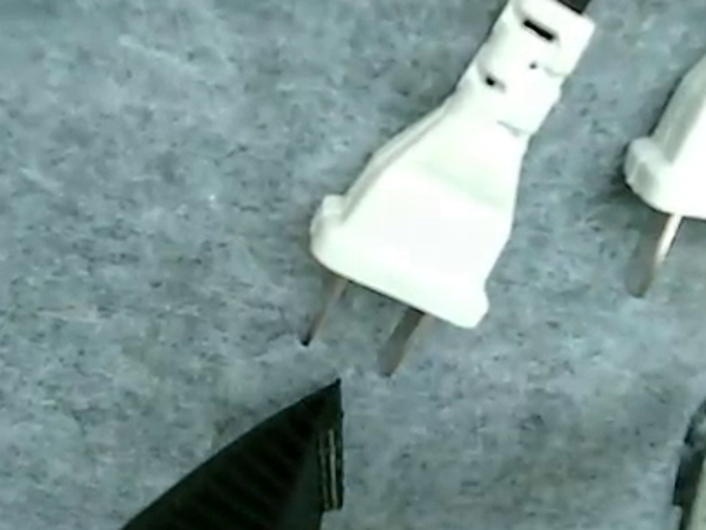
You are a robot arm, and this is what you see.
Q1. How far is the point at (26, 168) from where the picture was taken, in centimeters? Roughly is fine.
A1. Somewhere near 10cm.

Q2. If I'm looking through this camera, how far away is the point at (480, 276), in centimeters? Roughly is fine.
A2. I'd say 10cm.

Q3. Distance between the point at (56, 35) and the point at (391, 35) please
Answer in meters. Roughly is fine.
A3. About 0.04m, straight-line.

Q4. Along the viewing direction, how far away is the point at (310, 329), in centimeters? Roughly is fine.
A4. Maybe 11cm.

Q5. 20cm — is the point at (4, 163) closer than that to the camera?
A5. Yes

